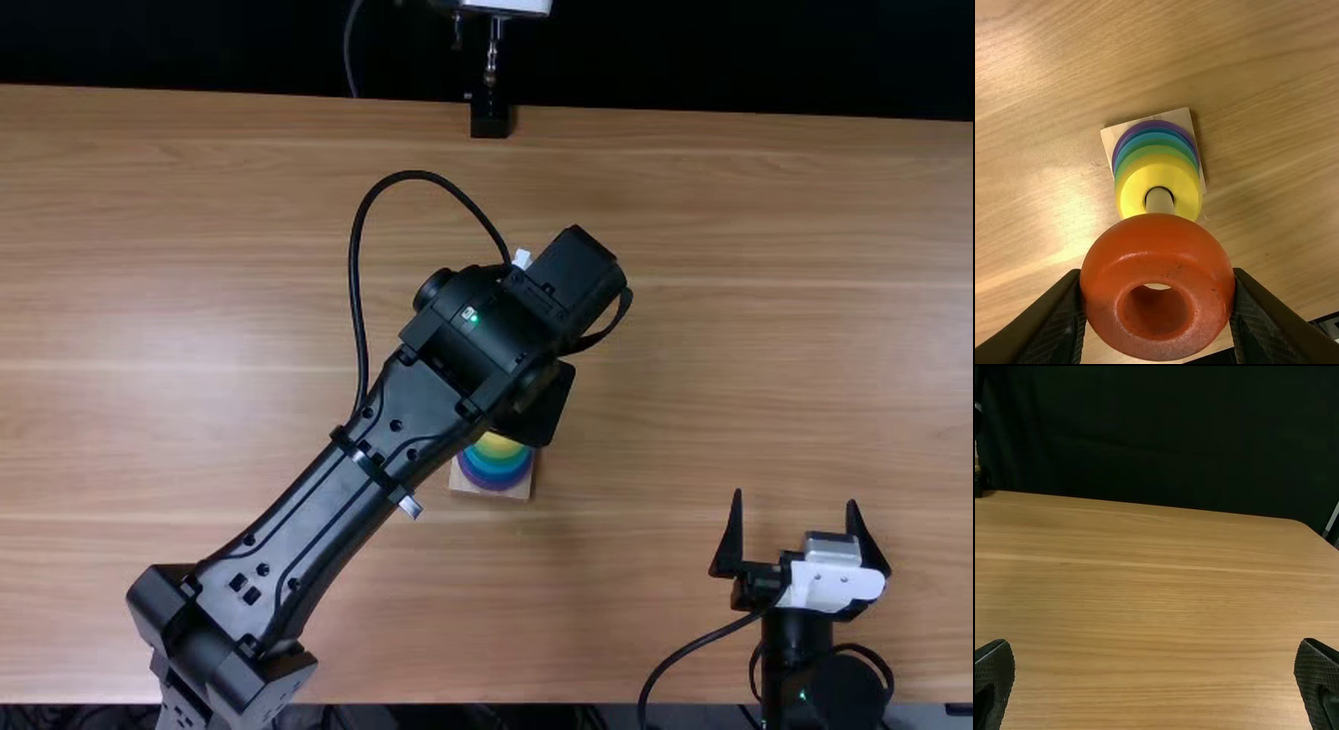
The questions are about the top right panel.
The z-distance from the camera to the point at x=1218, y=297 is 3 in.
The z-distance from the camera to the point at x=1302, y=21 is 11 in.
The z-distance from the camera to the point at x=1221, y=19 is 11 in.
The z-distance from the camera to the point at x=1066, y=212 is 12 in.
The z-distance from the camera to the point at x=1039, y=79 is 11 in.
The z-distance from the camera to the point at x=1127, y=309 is 3 in.
